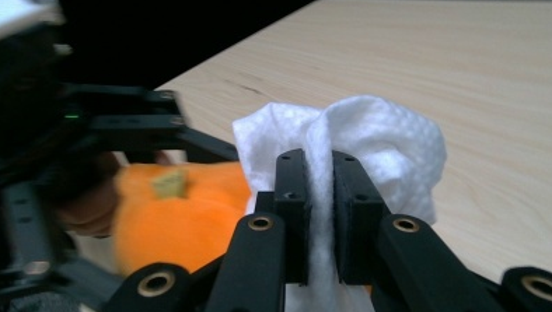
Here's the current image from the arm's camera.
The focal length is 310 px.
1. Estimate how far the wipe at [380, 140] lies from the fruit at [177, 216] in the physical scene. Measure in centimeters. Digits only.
7.7
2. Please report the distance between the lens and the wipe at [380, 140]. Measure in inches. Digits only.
4.1
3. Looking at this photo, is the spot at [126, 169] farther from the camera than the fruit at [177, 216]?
yes
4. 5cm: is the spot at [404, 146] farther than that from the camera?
yes
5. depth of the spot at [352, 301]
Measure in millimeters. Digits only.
81
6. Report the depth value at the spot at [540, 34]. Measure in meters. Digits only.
0.328
